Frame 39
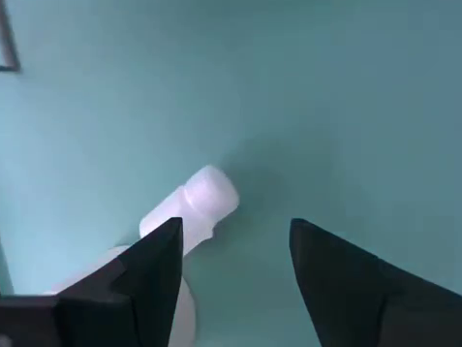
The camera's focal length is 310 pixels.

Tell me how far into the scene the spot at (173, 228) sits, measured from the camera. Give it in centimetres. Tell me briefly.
Close to 9.4 cm.
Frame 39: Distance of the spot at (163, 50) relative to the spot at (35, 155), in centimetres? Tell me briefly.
They're about 13.9 cm apart.
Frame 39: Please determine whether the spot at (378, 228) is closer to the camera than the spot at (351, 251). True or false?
False.
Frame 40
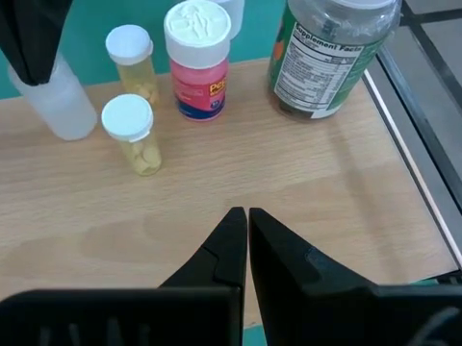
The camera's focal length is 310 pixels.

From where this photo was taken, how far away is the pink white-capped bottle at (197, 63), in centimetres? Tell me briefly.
It's about 18.0 cm away.
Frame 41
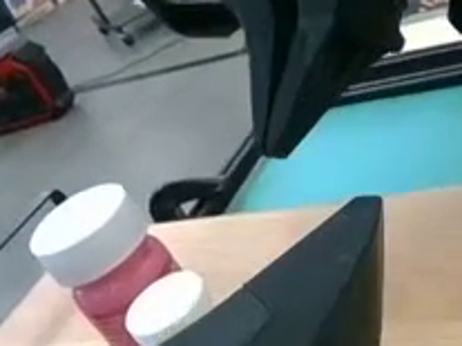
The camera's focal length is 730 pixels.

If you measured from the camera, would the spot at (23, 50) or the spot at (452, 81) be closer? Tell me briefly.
I'd say the spot at (452, 81).
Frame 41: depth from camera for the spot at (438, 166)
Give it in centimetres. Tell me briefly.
58.1 cm, roughly.
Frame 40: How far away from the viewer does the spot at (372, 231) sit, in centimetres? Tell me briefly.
About 21.1 cm.
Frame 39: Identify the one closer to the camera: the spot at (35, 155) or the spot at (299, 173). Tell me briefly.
The spot at (299, 173) sits closer.
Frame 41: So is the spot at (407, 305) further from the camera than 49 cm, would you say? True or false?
False.
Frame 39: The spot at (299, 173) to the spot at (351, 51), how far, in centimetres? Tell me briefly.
About 6.6 cm, straight-line.
